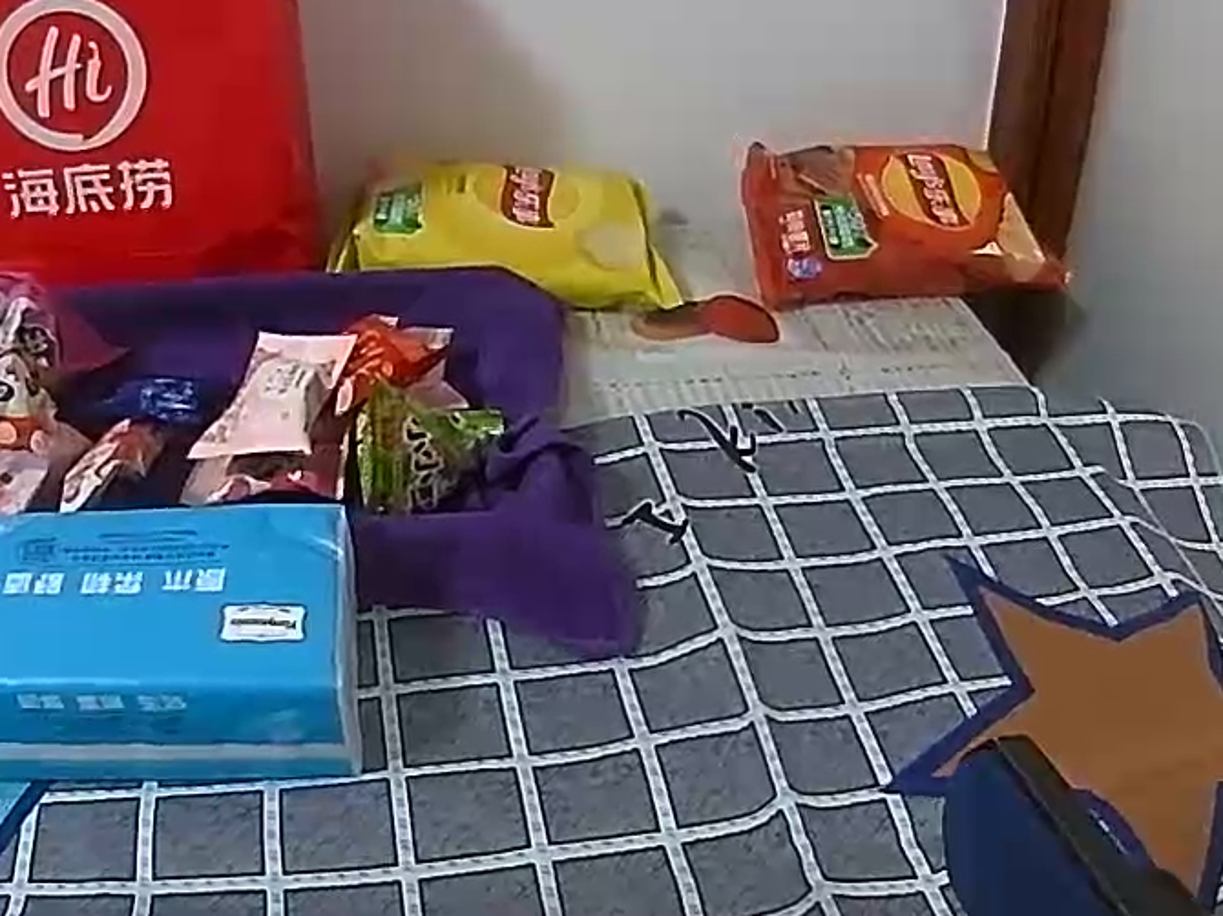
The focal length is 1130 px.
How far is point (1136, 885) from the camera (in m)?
0.075
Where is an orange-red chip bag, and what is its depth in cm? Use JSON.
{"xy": [917, 218], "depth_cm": 62.5}
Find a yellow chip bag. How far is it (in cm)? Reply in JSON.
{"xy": [572, 234], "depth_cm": 61.3}
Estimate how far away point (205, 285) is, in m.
0.578
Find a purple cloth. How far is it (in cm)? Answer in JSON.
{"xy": [521, 555], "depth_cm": 41.6}
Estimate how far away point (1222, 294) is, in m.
0.523
